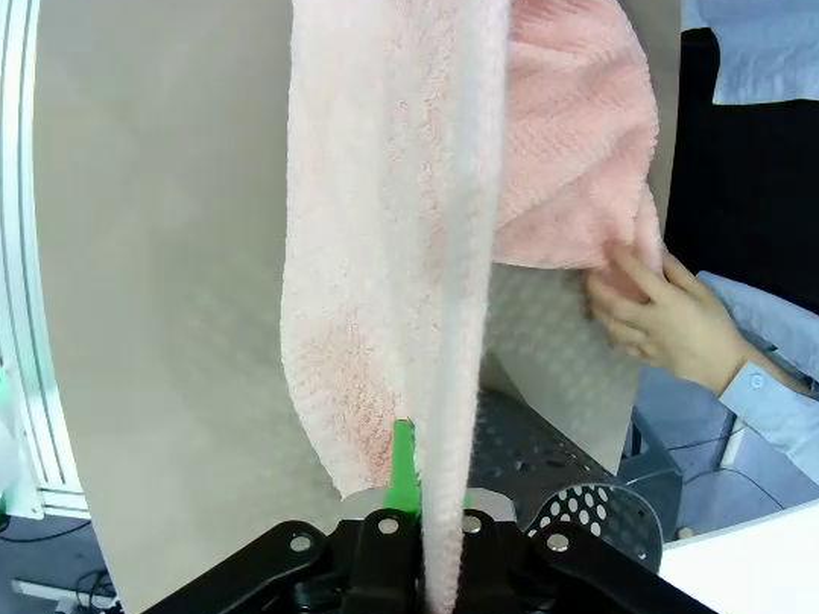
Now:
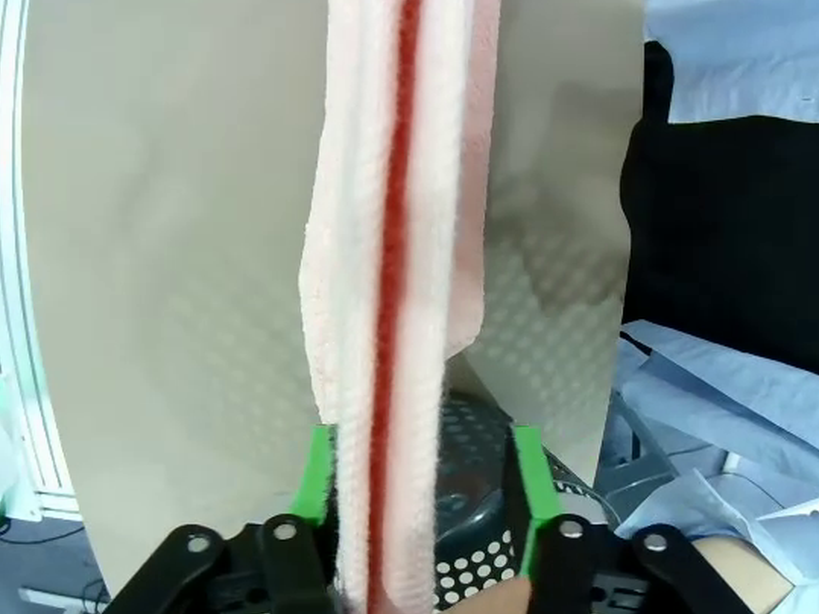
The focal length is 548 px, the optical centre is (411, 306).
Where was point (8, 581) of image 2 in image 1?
[1, 573]
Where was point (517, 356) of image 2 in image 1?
[547, 354]
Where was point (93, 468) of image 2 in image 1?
[105, 468]
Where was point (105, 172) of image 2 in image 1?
[125, 155]
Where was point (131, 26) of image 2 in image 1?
[157, 1]
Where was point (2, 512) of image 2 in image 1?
[2, 510]
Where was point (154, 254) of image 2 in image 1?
[176, 244]
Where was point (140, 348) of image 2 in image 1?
[159, 343]
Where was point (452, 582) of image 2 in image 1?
hidden
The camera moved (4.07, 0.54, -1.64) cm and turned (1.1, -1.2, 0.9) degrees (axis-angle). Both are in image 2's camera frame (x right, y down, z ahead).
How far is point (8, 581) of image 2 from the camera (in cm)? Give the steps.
Match in image 1: (1, 573)
Lens distortion: too large to triangulate
Estimated depth ~ 155.1 cm
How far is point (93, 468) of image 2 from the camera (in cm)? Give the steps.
Match in image 1: (105, 468)
Lens distortion: too large to triangulate
Estimated depth ~ 50.0 cm
